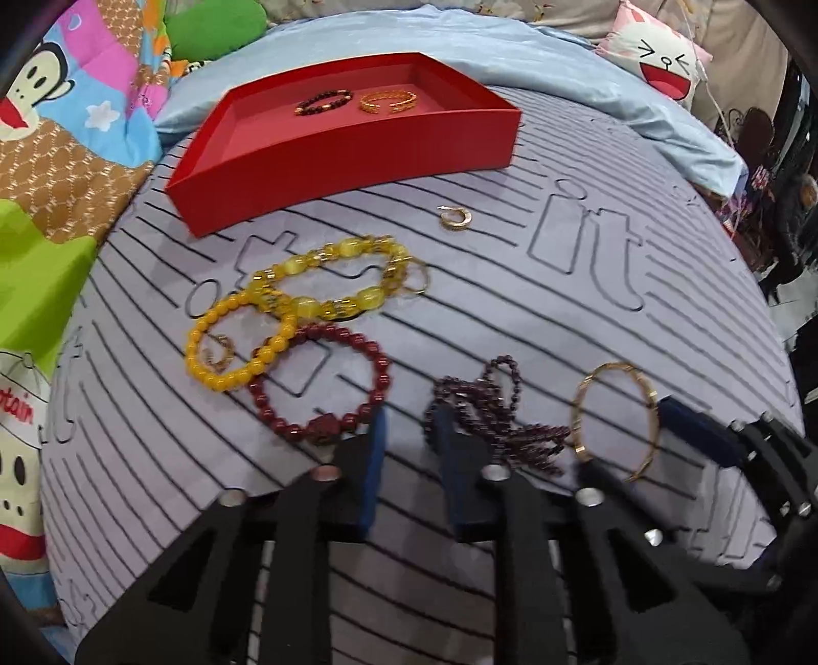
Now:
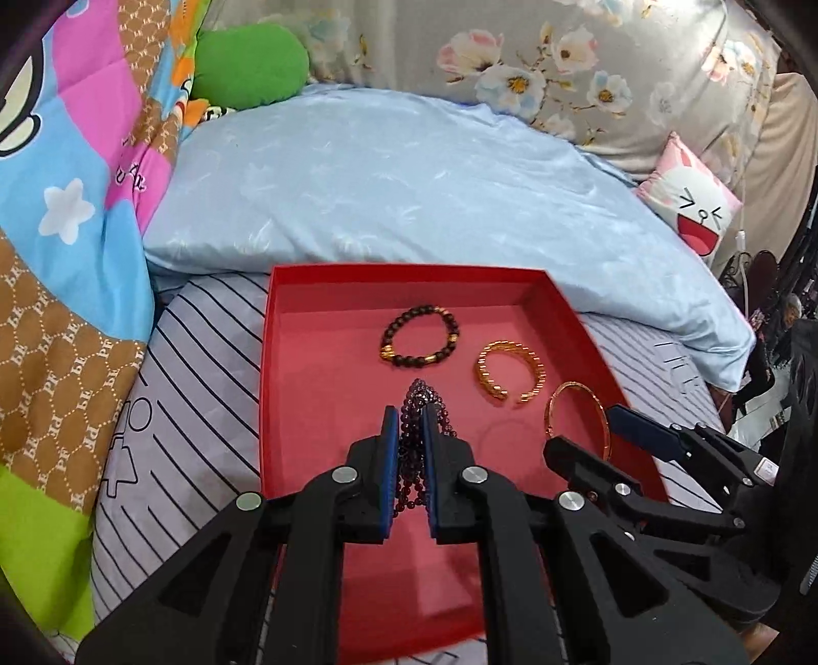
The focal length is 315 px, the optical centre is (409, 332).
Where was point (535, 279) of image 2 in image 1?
[412, 60]
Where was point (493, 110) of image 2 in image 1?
[438, 7]
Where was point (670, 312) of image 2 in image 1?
[590, 89]
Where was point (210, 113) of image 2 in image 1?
[191, 67]
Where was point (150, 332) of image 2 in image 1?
[159, 160]
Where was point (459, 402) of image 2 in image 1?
[343, 118]
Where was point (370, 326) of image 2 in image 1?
[292, 107]
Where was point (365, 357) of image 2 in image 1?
[285, 118]
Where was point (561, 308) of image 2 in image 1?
[428, 64]
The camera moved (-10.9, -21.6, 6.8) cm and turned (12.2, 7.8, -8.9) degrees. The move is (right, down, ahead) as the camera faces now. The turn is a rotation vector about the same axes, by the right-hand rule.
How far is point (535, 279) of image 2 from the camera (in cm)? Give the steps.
Same point in image 1: (412, 60)
Lens distortion: too large to triangulate
Depth ≈ 27.5 cm
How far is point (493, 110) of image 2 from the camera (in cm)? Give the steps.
Same point in image 1: (438, 7)
Lens distortion: too large to triangulate
Depth ≈ 78.5 cm
